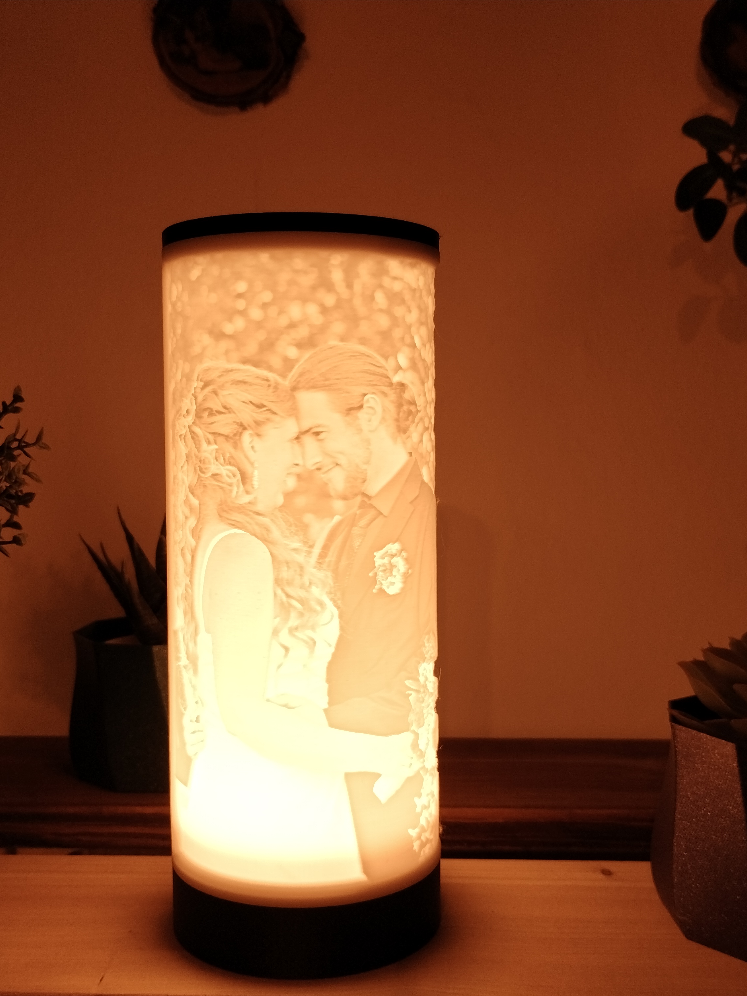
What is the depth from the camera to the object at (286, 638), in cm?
35.0
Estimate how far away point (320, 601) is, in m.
0.31
